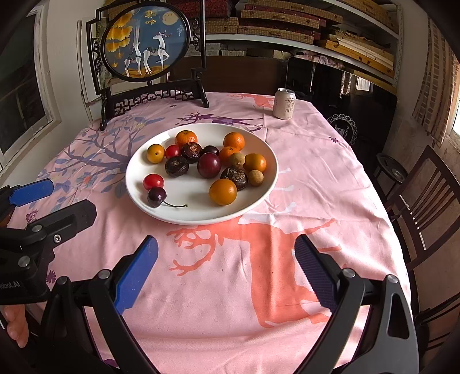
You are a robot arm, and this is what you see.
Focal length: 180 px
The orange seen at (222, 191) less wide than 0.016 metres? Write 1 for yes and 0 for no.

0

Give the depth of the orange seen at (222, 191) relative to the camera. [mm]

232 millimetres

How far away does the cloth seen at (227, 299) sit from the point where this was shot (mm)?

166 millimetres

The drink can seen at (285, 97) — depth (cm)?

44.6 centimetres

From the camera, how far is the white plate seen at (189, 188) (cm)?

27.3 centimetres

